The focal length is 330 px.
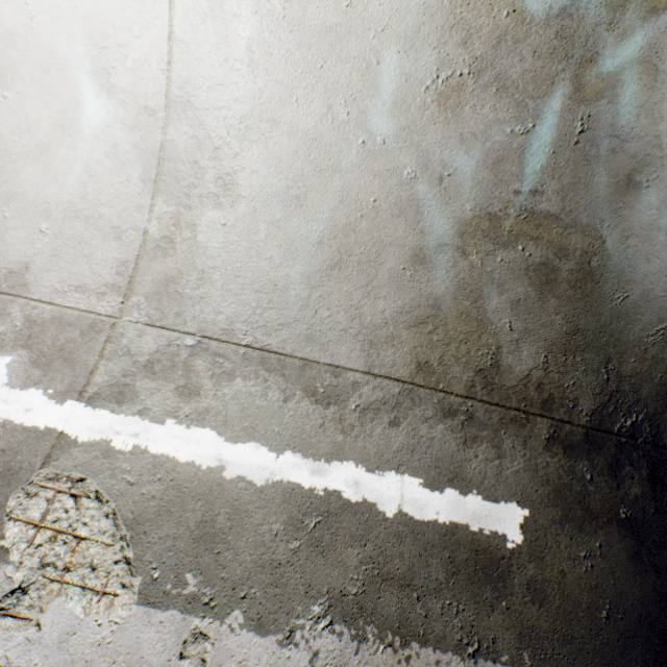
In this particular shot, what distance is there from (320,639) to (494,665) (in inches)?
24.2

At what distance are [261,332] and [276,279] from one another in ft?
0.86

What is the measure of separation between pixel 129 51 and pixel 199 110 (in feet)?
1.29

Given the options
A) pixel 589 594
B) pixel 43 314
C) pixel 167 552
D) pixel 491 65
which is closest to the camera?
pixel 167 552

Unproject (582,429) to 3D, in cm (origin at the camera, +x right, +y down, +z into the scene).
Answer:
(113, 44, 152)

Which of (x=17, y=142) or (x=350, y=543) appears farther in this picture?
(x=17, y=142)

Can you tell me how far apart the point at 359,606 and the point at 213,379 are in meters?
1.02

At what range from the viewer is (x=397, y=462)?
139 cm

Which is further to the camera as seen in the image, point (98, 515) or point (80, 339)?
point (80, 339)

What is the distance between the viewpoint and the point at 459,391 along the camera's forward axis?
1.51m

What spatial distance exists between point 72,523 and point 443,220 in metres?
1.95

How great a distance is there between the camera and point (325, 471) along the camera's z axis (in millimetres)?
1354

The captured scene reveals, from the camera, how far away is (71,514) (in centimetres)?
124

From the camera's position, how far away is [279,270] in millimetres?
1579

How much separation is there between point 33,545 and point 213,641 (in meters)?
0.73

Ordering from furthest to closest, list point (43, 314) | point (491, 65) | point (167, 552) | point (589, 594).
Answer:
point (43, 314) > point (491, 65) > point (589, 594) > point (167, 552)

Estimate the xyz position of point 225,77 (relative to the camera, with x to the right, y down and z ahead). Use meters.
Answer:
(-0.49, -1.16, 1.51)

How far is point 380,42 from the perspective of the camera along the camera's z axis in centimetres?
142

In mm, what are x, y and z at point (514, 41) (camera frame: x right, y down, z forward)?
(743, -1201, 1370)

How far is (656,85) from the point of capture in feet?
4.57

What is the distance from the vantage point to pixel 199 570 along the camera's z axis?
46.9 inches

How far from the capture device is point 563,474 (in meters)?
1.45

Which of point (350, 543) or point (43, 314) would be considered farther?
point (43, 314)
